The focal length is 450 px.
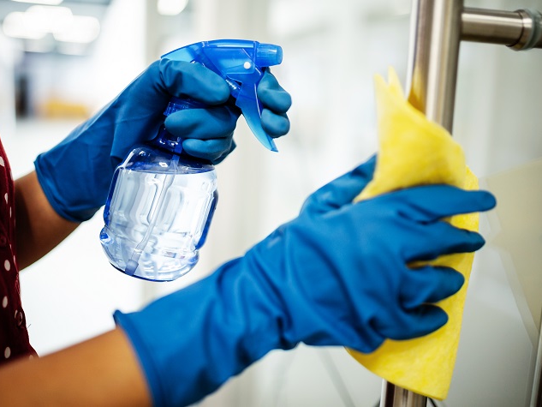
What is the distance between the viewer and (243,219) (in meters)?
1.30

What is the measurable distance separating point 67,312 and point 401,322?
2648mm

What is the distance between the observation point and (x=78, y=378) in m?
0.37

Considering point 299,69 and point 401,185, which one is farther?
point 299,69

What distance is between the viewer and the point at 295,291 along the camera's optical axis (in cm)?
40

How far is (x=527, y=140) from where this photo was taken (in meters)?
0.59

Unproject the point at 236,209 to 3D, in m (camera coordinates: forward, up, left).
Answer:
(1.29, -0.02, 0.10)

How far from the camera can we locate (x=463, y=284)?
439mm

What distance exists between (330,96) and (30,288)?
8.43 ft

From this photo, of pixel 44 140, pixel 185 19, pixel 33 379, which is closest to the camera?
pixel 33 379

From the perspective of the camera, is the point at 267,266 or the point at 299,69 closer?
the point at 267,266

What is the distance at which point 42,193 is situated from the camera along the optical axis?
835 mm

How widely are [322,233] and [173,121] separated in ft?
1.08

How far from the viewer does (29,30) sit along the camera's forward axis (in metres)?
6.26

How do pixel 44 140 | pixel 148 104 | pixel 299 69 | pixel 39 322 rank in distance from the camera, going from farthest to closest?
1. pixel 44 140
2. pixel 39 322
3. pixel 299 69
4. pixel 148 104

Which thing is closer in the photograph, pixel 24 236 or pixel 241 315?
pixel 241 315

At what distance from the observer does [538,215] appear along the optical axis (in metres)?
0.57

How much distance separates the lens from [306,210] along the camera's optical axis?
44 cm

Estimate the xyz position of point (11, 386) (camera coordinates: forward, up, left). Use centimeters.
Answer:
(36, -15, 21)

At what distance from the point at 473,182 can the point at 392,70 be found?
0.16 m

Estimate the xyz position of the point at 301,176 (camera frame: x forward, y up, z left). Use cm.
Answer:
(117, 7, -8)

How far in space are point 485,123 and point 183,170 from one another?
1.61ft

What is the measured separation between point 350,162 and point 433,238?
0.69m
